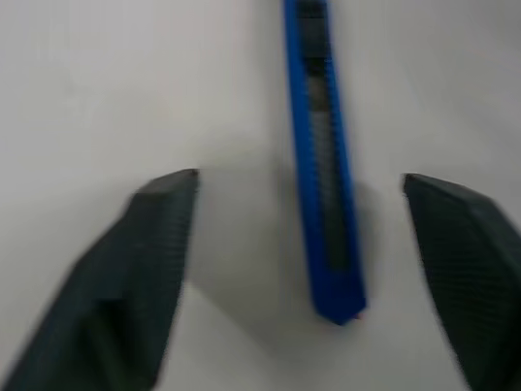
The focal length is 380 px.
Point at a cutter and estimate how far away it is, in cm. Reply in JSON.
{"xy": [317, 135], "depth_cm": 11.2}
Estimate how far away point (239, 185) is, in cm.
11.3
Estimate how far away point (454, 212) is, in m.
0.08
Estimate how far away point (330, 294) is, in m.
0.10
